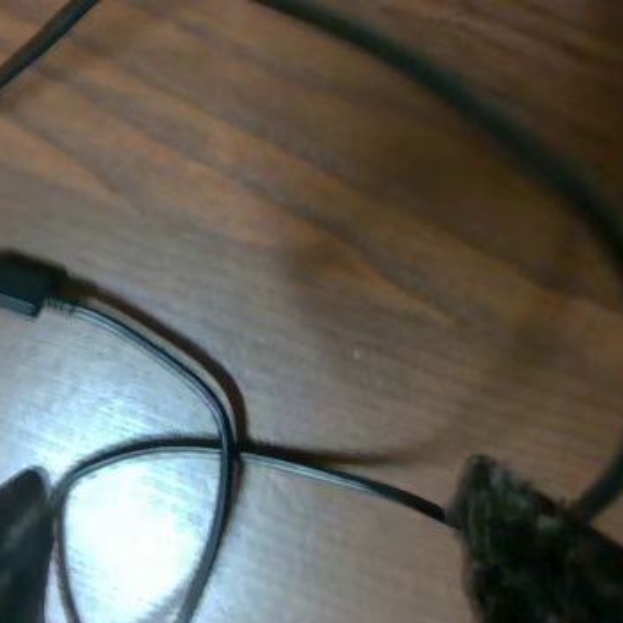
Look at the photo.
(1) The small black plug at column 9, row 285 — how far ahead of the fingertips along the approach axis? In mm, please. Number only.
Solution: 96
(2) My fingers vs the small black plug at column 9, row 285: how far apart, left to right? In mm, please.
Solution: left: 74
